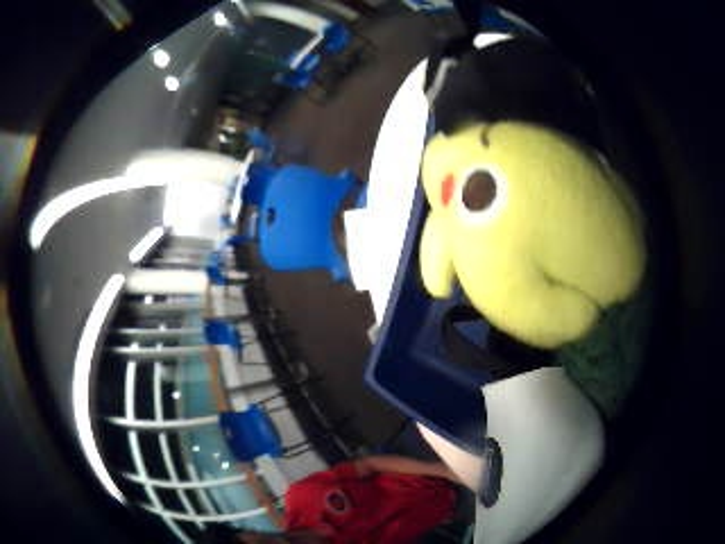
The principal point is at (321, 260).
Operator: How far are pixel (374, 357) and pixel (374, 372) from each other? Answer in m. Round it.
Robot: 0.03
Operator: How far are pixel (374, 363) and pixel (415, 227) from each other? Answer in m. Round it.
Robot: 0.17
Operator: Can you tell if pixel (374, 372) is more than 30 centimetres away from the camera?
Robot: No
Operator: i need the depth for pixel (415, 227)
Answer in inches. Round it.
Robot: 7
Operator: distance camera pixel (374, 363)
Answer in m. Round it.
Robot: 0.20
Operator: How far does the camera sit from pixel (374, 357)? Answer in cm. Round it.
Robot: 20
